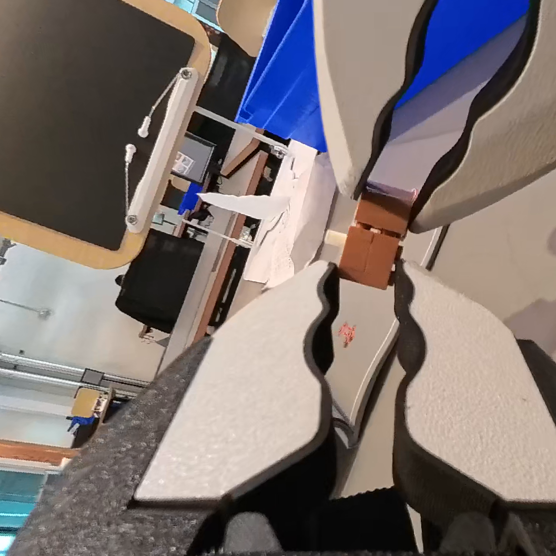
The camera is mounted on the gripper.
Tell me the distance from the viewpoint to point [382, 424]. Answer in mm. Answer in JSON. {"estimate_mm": 218}
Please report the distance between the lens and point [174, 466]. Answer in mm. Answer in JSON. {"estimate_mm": 70}
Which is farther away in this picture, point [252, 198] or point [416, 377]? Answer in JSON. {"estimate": "point [252, 198]"}
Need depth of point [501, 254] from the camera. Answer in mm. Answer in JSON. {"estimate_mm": 177}
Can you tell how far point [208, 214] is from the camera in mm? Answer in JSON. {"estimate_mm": 4430}
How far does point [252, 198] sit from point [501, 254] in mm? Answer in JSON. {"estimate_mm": 342}
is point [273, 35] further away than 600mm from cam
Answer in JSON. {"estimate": false}
